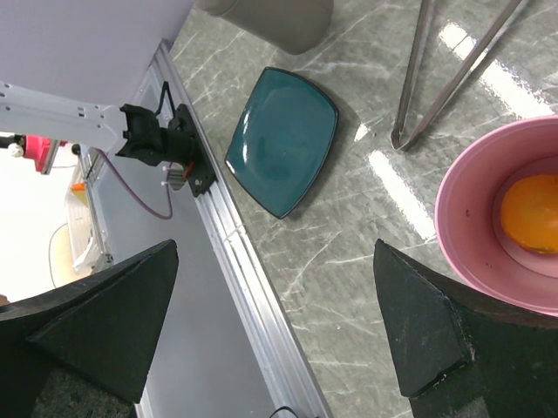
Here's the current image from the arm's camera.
To center the gripper on the pink round container at (520, 150), go left or right?

right

Which sits nearest the claw tips: the bare teal square plate at (288, 124) or the orange food at (529, 205)?

the orange food

Robot, how far forward along the gripper's axis is the pink round container at (520, 150) from your fingertips?

roughly 9 centimetres

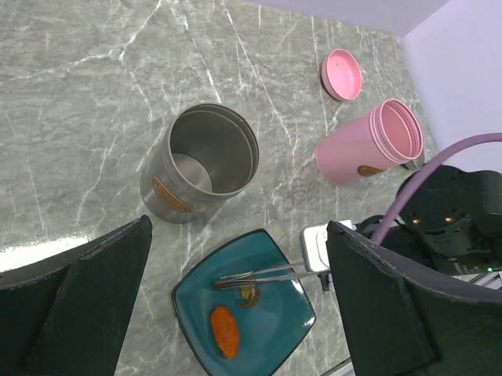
To center the gripper on the teal plate at (274, 327), go left or right?

right

Robot, how far forward along the gripper's axis is the teal plate at (274, 327) from your fingertips?

roughly 5 centimetres

